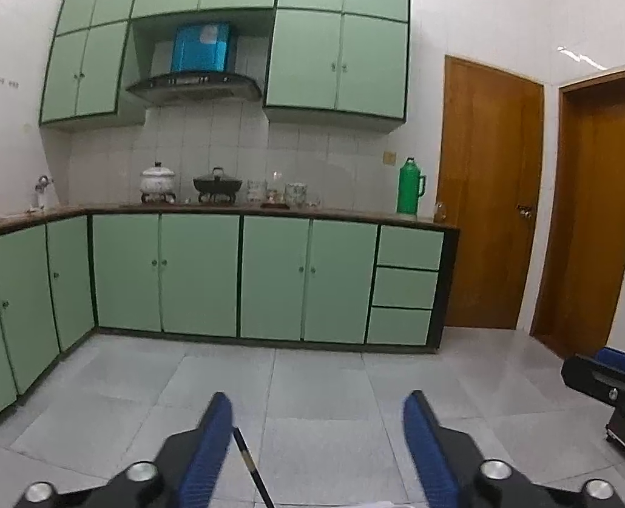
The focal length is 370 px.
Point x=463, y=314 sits 266.9 cm from the camera.
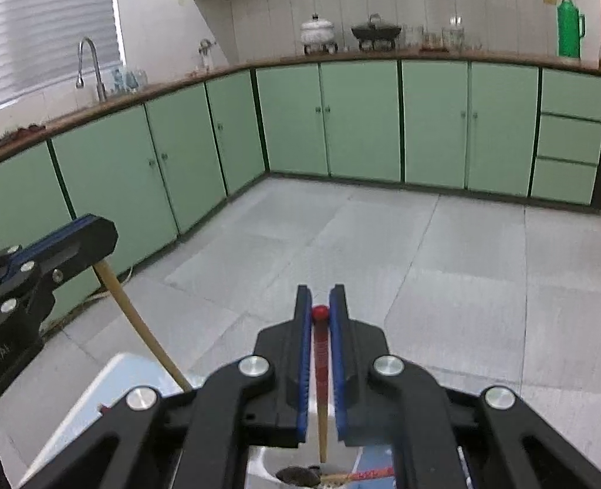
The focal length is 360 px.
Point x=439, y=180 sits 187.1 cm from the camera.
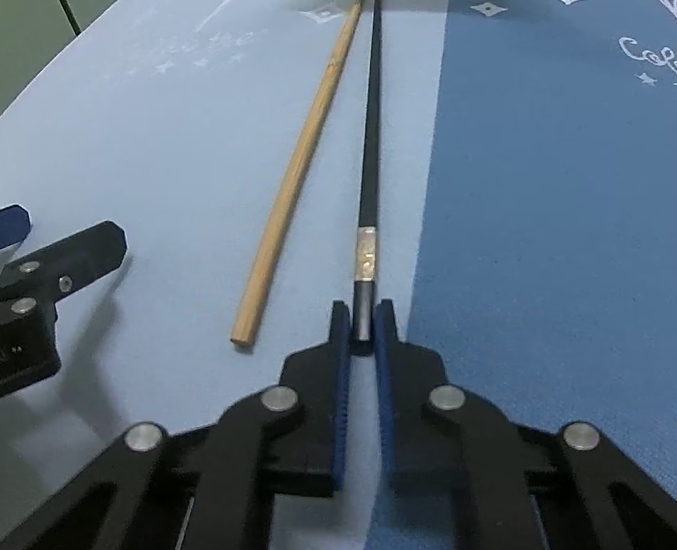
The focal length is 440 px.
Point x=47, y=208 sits 19.0 cm from the camera.
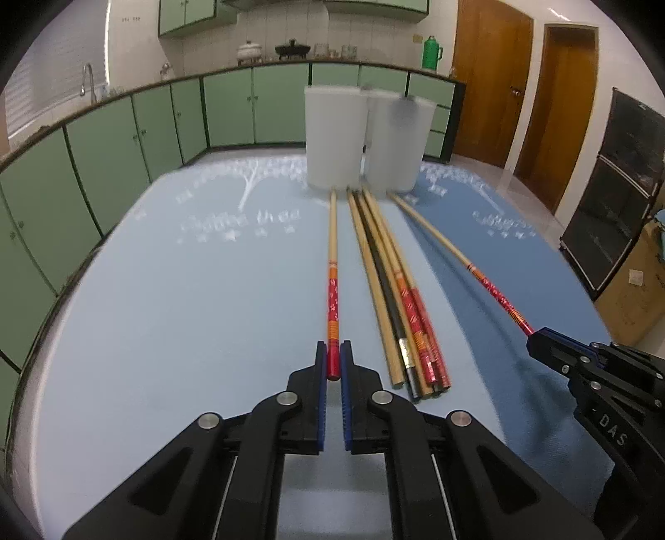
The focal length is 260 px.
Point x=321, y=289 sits 18.6 cm from the camera.
